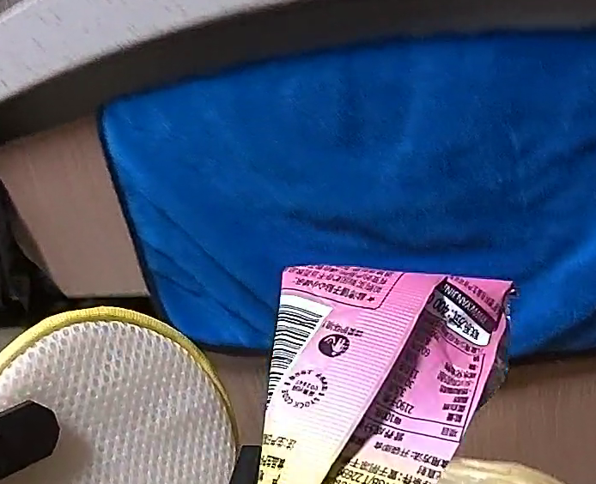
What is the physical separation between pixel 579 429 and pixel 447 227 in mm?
155

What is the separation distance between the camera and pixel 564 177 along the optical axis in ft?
0.723

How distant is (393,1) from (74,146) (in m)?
0.217

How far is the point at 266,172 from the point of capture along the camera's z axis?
0.273 meters

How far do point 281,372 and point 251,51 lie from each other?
0.667 ft

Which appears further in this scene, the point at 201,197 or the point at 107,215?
the point at 107,215

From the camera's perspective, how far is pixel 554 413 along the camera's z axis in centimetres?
27.5

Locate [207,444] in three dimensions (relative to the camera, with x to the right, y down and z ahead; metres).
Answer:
(-0.035, 0.076, 0.189)

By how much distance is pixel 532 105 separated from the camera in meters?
0.215

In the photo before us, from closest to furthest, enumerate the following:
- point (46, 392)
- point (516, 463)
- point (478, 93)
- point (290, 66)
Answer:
point (46, 392), point (478, 93), point (290, 66), point (516, 463)

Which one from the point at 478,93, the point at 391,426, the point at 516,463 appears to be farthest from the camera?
the point at 516,463

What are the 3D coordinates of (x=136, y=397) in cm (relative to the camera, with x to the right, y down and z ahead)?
(-5.8, 5.3, 17.5)

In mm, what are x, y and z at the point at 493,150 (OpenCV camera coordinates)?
(88, -44, 228)

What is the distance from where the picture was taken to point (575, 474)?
28.4 centimetres

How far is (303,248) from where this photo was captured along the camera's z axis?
28.1cm

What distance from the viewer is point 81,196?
1.107 ft

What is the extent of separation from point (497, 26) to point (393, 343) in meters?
0.184

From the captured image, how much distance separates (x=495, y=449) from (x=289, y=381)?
257mm

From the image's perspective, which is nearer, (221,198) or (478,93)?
(478,93)

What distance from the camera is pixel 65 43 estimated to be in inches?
10.55

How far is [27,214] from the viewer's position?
0.363 meters

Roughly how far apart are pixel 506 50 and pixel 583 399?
0.198 m

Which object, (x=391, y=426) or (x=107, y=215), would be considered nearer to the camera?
(x=391, y=426)
